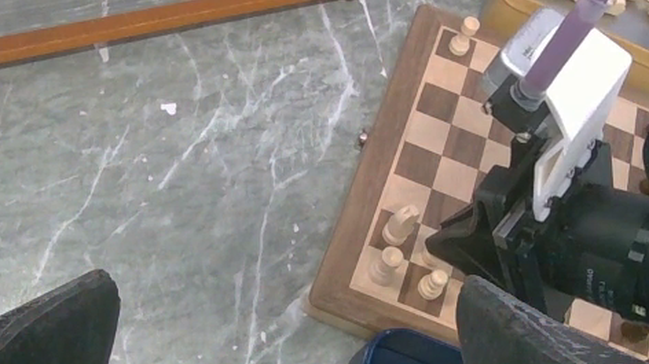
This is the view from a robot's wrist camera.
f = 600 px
Along the approach direction, how far is the light tan pawn at <385, 264> past the fingertips? Measure in cm. Answer: 14.2 cm more.
Is the gripper more to the left than the light tan pawn at <385, 264> is? Write 1 for yes and 0 for no. Answer: 1
How far is the chessboard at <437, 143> displaced sideways from the gripper fingers? Measure in cm. Answer: That's 10.1 cm to the right.
The chessboard is how far from the camera? Measure in cm. Answer: Depth: 45.1 cm.
